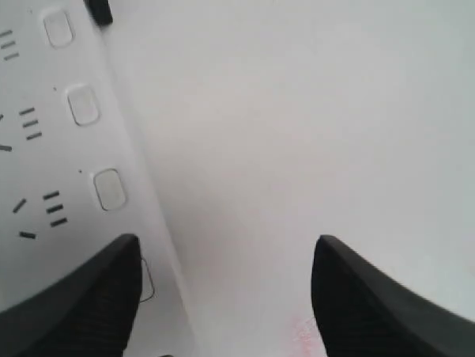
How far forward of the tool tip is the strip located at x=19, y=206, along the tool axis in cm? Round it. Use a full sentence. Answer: The approach-axis offset between the TCP and the strip located at x=19, y=206 is 6 centimetres.
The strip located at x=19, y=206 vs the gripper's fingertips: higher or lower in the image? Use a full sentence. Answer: The strip located at x=19, y=206 is higher in the image.
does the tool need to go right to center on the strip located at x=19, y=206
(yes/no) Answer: No.
